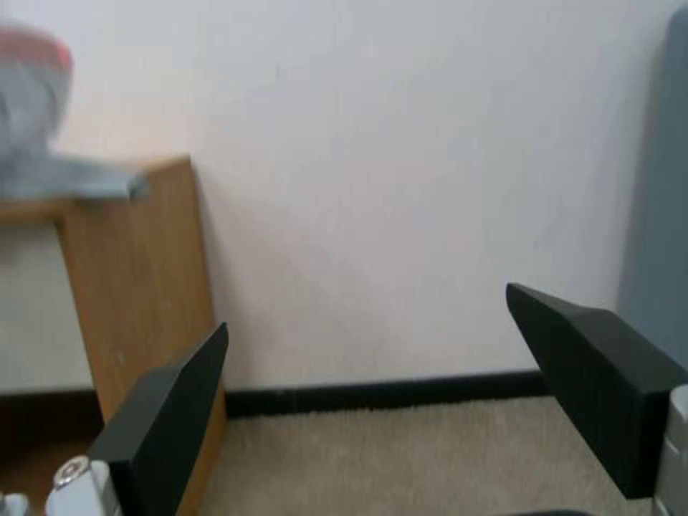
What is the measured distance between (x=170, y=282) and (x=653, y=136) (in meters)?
0.87

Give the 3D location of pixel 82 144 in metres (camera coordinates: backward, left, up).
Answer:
(-0.650, 0.496, 0.166)

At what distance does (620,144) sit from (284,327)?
0.70 metres

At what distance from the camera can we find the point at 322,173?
2.177ft

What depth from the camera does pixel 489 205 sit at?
67.6cm

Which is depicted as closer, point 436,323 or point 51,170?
point 51,170

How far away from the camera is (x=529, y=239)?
2.270 feet

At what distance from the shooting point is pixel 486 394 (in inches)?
30.45

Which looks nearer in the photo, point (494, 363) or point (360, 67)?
point (360, 67)

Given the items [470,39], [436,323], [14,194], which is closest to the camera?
[14,194]

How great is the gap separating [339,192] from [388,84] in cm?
17.2

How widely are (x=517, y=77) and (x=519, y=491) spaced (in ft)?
1.82

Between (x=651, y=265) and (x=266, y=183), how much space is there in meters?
0.72

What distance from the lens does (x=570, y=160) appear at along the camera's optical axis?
65.3 centimetres

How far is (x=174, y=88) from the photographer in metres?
0.63

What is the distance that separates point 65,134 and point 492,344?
2.971ft

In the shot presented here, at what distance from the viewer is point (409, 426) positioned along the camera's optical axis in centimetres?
74.5

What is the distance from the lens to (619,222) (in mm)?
682

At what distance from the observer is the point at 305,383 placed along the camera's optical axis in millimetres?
776

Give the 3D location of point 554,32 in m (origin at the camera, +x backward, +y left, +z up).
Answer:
(-0.600, -0.365, 0.300)

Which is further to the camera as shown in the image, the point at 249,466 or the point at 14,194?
the point at 249,466

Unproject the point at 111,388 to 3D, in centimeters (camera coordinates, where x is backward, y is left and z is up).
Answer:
(-41.8, 28.3, -11.5)

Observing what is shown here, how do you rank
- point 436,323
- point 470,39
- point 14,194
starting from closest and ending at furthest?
point 14,194
point 470,39
point 436,323
